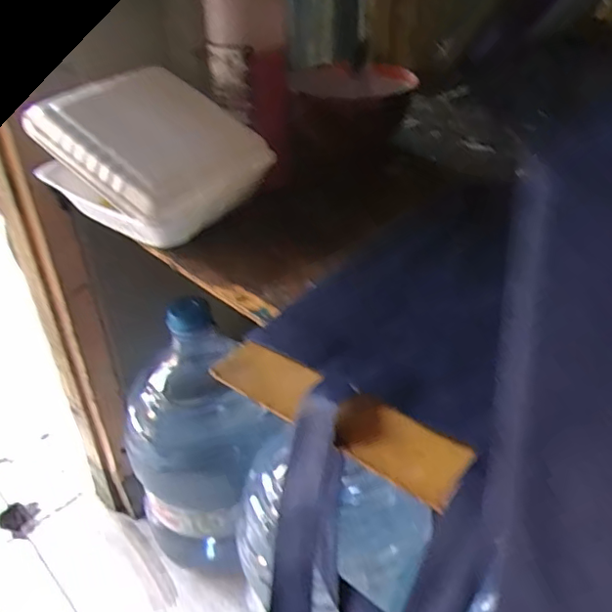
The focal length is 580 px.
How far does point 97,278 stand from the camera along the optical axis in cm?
78.7

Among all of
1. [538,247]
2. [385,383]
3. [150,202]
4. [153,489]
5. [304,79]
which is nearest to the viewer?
[538,247]

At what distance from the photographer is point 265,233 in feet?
1.96

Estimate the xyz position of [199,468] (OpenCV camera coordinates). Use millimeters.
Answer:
(-150, 230, 818)

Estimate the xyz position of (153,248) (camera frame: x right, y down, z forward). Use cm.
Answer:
(-14.7, -5.5, 55.9)

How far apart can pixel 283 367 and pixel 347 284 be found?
111mm

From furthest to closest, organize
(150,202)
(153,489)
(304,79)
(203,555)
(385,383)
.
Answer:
(203,555), (153,489), (304,79), (150,202), (385,383)

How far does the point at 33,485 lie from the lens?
1.16m

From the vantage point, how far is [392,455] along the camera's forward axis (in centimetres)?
34.1

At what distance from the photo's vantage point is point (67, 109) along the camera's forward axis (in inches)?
21.04

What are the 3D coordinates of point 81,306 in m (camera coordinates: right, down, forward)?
(-0.315, 0.001, 0.814)

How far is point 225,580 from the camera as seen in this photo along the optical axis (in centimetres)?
93.3

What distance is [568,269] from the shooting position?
0.685 feet

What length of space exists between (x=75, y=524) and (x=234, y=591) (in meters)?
0.35

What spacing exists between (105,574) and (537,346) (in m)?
1.01

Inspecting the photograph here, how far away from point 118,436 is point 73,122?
1.887 feet

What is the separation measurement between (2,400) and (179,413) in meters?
0.70

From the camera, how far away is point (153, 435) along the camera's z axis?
82.1 centimetres

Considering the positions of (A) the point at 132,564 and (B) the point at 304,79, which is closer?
(B) the point at 304,79

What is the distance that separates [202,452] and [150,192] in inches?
17.11

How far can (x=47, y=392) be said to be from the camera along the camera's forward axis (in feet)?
4.19

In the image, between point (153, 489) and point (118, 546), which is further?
point (118, 546)

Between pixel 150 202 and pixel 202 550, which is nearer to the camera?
pixel 150 202
